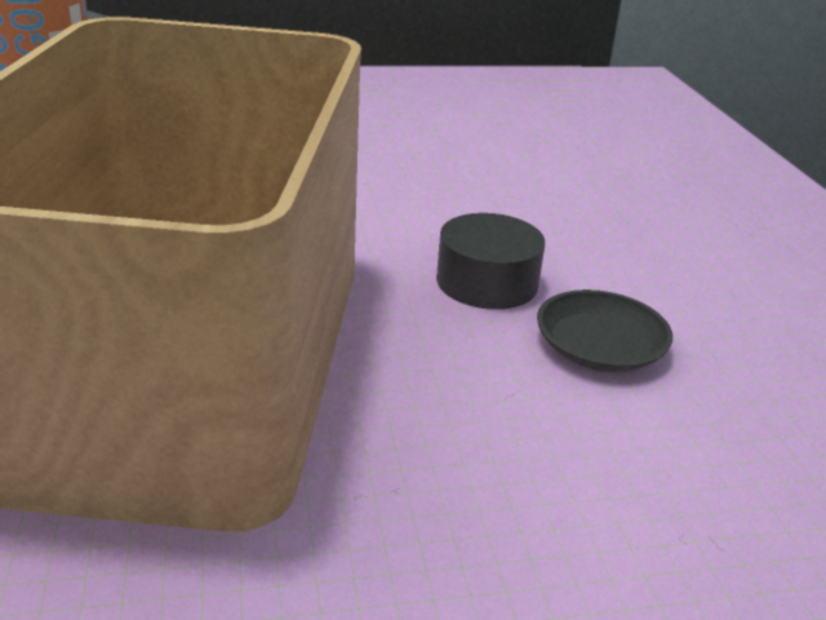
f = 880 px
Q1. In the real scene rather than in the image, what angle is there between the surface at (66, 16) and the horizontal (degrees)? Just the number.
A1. 90

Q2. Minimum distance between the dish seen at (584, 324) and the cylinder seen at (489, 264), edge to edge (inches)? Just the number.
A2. 0.6

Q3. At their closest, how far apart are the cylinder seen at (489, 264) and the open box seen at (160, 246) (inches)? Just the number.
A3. 1.7

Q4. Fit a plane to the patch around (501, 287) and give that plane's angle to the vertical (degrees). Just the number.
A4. 0

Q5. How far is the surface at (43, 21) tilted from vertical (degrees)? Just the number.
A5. 0

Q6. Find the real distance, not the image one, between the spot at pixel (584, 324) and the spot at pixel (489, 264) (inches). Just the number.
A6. 2.2

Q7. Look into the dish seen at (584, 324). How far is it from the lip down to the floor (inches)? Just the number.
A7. 0.3

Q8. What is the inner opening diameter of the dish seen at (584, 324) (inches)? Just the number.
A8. 2.3

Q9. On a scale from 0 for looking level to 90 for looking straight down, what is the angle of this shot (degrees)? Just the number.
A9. 33

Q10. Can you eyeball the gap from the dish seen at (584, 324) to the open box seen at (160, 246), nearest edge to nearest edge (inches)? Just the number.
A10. 3.7

